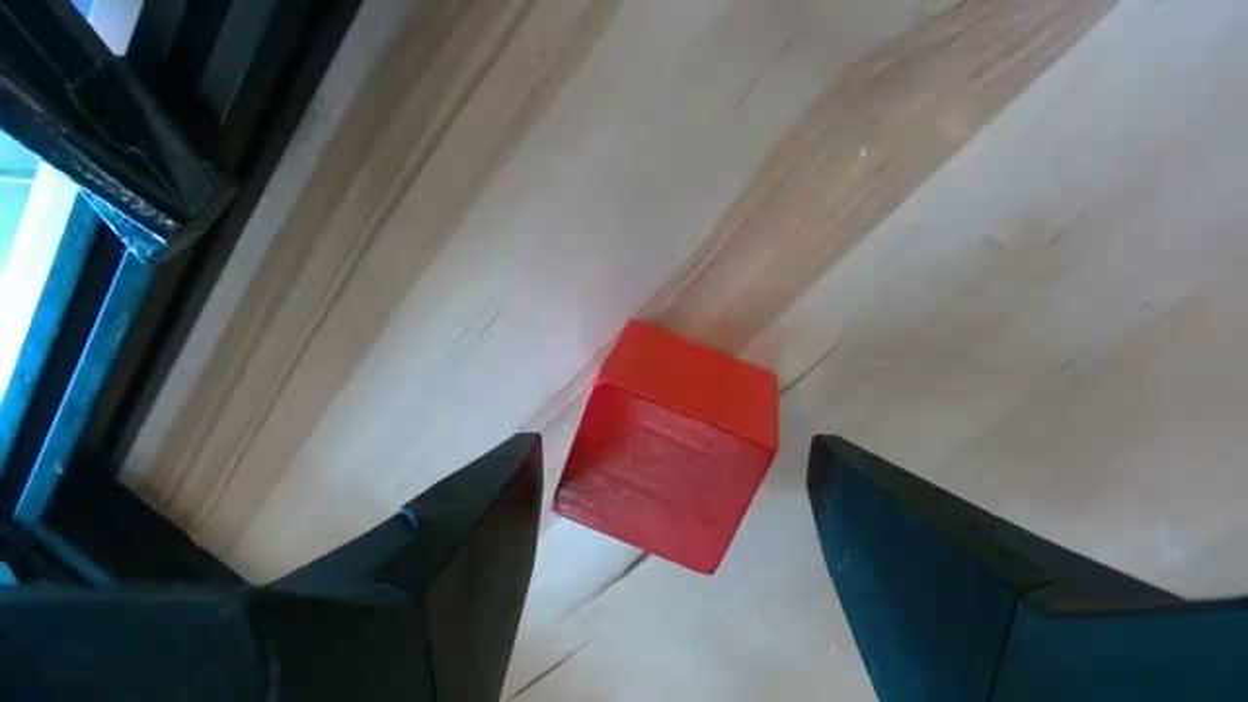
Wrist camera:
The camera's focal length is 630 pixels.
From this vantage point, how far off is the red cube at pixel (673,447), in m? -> 0.100 m
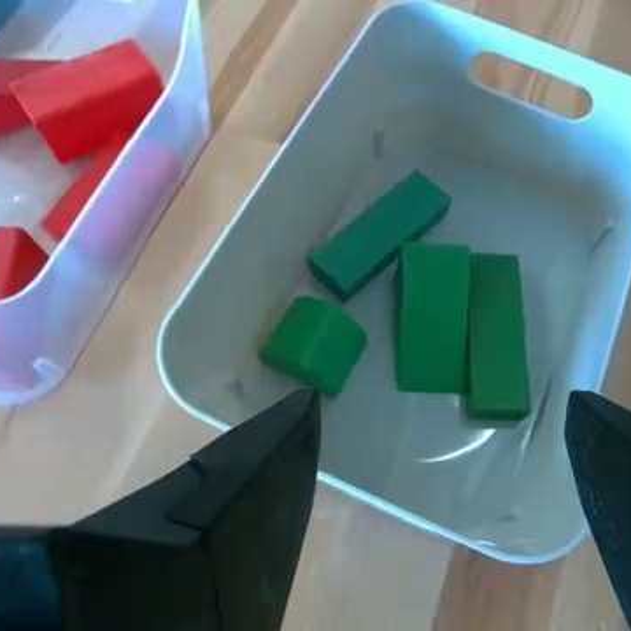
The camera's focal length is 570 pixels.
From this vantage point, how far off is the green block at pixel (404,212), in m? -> 0.272 m
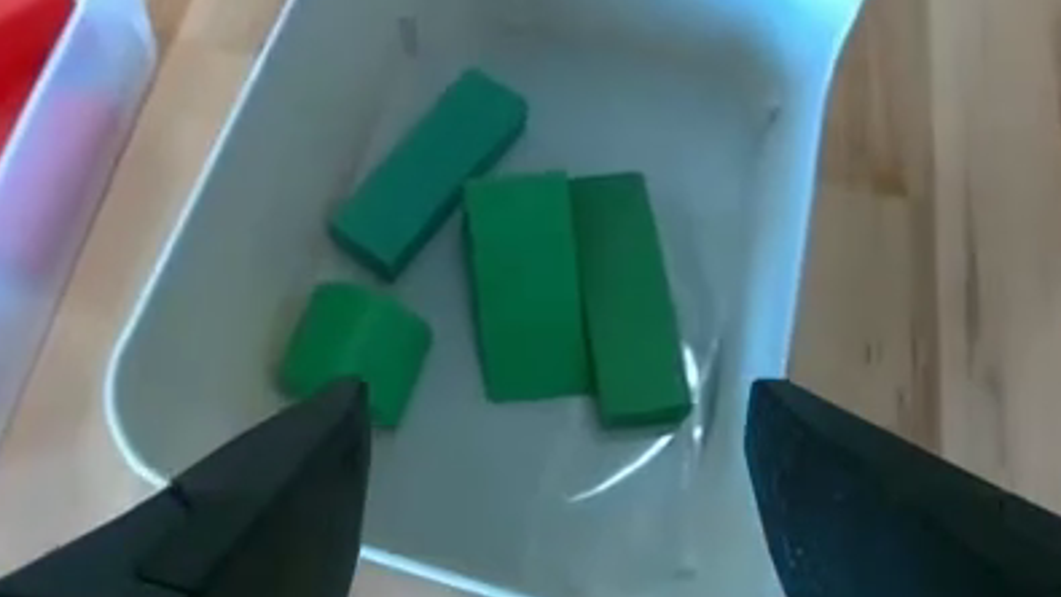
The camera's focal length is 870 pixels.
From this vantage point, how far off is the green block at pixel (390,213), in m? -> 0.263 m
